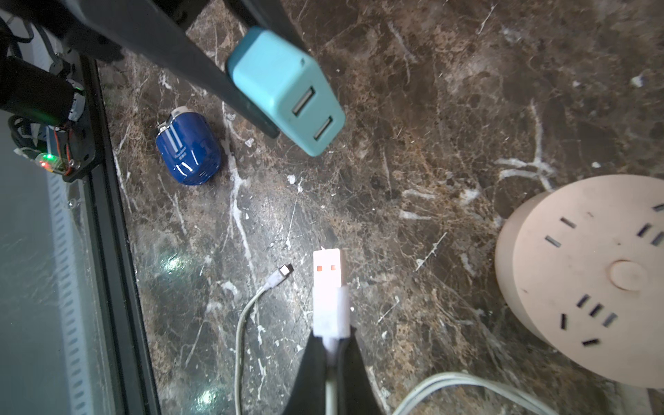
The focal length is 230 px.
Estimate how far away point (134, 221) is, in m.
0.28
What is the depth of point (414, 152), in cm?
18.8
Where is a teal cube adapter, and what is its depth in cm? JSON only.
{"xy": [277, 75], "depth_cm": 8.6}
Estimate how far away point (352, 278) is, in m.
0.19
